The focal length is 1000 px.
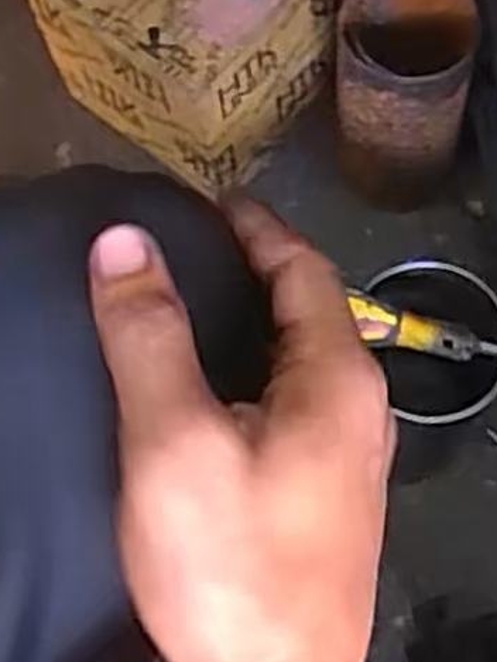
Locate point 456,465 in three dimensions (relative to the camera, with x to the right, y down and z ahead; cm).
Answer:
(15.4, 9.7, 74.1)

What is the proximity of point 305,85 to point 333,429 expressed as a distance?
1.955 ft

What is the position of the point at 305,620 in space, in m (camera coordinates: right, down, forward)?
(0.014, 0.066, 0.240)

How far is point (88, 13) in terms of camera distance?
0.71 m

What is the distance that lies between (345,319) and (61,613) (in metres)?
0.11

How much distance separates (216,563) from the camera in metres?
0.23

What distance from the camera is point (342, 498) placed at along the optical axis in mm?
248

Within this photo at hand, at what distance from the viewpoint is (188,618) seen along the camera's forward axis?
236 mm

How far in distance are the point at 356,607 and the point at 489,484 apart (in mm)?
507

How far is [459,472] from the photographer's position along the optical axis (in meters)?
0.74

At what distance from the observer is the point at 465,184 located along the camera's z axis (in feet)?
2.58

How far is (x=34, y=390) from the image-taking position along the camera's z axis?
258mm

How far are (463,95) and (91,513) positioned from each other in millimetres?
510

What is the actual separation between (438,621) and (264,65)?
39.7 cm

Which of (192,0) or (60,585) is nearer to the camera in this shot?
(60,585)

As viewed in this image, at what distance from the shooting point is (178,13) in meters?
0.70

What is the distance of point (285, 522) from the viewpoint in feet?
0.78

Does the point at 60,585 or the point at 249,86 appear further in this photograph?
the point at 249,86

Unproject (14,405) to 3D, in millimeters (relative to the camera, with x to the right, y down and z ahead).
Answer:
(-58, 18, 261)

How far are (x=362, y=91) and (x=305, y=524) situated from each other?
19.25 inches
